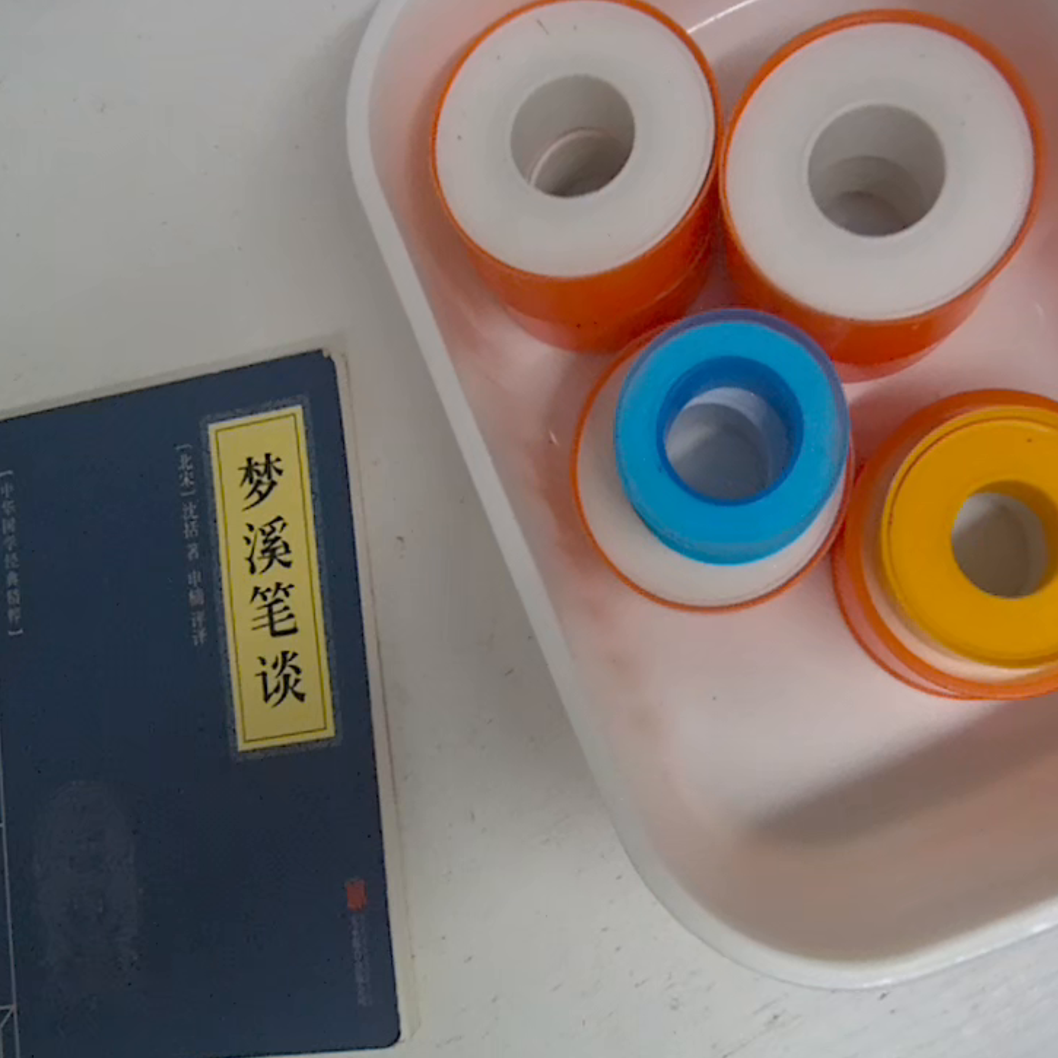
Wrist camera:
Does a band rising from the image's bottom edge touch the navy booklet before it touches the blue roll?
yes
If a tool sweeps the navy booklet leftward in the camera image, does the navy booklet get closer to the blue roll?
no
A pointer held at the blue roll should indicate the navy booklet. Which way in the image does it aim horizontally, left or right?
left
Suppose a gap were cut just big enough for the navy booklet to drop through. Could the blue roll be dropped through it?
yes
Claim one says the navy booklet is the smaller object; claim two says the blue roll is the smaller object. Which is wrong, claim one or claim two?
claim one
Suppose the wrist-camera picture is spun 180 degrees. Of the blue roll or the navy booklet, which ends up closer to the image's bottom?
the blue roll
